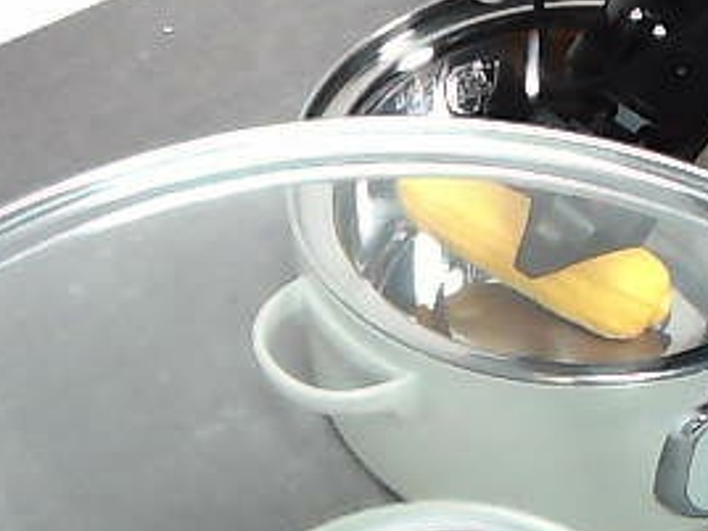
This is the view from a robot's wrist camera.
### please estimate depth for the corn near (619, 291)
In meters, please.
0.407 m.

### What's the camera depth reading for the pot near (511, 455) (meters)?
0.435 m.

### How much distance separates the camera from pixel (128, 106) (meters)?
0.764 m.

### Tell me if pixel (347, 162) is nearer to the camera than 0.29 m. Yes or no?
Yes.

